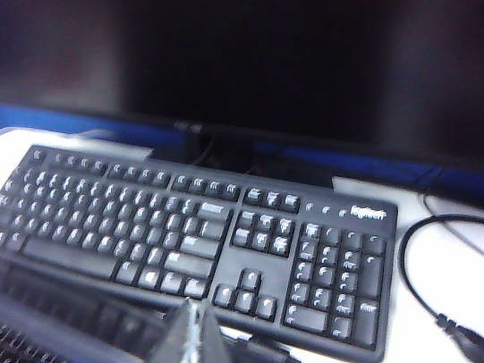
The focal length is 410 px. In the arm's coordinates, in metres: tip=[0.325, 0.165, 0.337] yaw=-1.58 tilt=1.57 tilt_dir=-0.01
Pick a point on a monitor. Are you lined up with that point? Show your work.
Monitor: pixel (367, 45)
Spot straight below the gripper: below the image
Error right in the image ≈ 0.094 m
Error up in the image ≈ 0.215 m
Image right, in the arm's axes = (cos(yaw), sin(yaw)) = (cos(-1.58), sin(-1.58)) = (-0.009, -1.000)
Image up, in the arm's axes = (-sin(yaw), cos(yaw)) = (1.000, -0.009)
Move = error right × image right + error up × image up = 0.094 × (-0.009, -1.000) + 0.215 × (1.000, -0.009) = (0.214, -0.096) m
New position = tip + move = (0.325, 0.165) + (0.214, -0.096) = (0.539, 0.069) m
Length of the move = √(0.214² + (-0.096)²) = 0.235 m
Lined up (within 0.02 m)? 0.235 ≥ 0.02, so no
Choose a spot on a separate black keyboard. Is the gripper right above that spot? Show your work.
Separate black keyboard: pixel (289, 257)
Spot straight below the gripper: below the image
Error right in the image ≈ 0.038 m
Error up in the image ≈ 0.208 m
Image right, in the arm's axes = (cos(yaw), sin(yaw)) = (cos(-1.58), sin(-1.58)) = (-0.009, -1.000)
Image up, in the arm's axes = (-sin(yaw), cos(yaw)) = (1.000, -0.009)
Move = error right × image right + error up × image up = 0.038 × (-0.009, -1.000) + 0.208 × (1.000, -0.009) = (0.208, -0.040) m
New position = tip + move = (0.325, 0.165) + (0.208, -0.040) = (0.533, 0.125) m
Length of the move = √(0.208² + (-0.040)²) = 0.212 m
Lined up (within 0.02 m)? 0.212 ≥ 0.02, so no
